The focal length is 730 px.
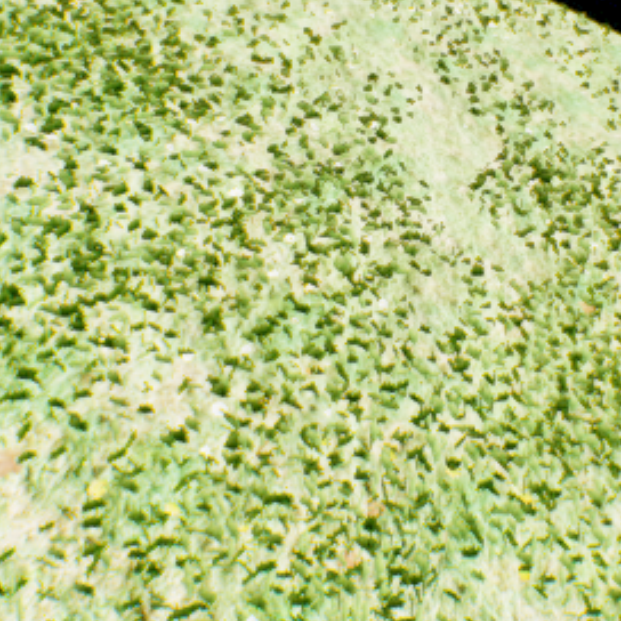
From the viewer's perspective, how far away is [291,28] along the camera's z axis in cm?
733

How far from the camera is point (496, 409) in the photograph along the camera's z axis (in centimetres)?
476

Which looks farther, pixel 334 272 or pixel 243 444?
pixel 334 272

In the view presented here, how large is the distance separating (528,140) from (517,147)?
251 millimetres

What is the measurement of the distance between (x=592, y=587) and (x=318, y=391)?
5.92ft

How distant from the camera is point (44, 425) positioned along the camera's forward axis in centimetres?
400

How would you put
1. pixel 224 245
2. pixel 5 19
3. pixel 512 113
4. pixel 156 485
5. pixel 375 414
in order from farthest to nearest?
pixel 512 113 > pixel 5 19 > pixel 224 245 > pixel 375 414 > pixel 156 485

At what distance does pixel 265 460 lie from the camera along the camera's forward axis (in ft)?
13.5

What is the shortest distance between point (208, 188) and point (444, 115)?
2.88 metres

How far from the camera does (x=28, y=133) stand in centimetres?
528

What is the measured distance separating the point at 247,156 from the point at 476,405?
259cm

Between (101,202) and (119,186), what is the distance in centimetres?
15

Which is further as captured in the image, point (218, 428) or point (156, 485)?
point (218, 428)

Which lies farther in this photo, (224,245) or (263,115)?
(263,115)

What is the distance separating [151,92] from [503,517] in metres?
4.01

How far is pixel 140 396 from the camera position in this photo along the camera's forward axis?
4.21 meters

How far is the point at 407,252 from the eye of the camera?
5.49 meters

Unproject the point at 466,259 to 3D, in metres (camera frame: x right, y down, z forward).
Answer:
(1.22, -0.41, 5.58)

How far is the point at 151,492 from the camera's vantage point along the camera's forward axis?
3.91 meters

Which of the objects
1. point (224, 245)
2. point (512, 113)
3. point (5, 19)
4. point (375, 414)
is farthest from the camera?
point (512, 113)

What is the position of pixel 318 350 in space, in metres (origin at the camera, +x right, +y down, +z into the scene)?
(0.08, 0.20, 4.63)

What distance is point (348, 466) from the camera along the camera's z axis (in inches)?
167

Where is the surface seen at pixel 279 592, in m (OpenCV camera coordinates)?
(-0.09, 1.22, 3.75)
